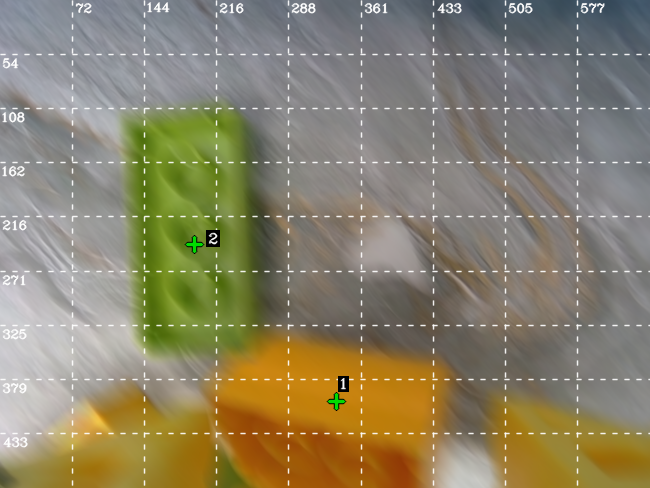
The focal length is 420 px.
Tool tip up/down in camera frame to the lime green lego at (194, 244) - Up
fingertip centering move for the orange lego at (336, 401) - Left: 0.4 cm and up: 0.8 cm
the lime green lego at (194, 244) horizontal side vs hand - Left
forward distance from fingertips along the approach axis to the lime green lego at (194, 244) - 3.8 cm
